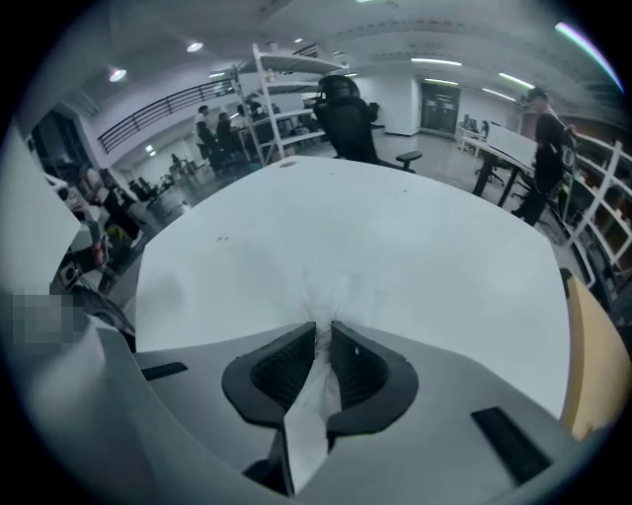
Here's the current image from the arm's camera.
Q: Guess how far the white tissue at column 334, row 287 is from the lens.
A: Roughly 5.7in from the viewpoint.
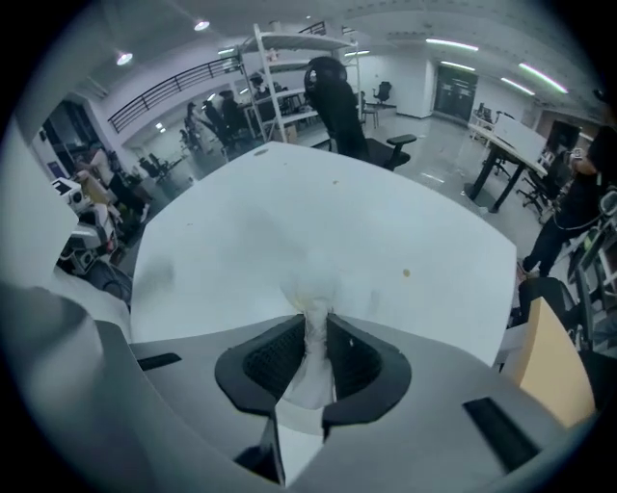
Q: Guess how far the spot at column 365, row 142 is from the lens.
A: Roughly 29.1in from the viewpoint.
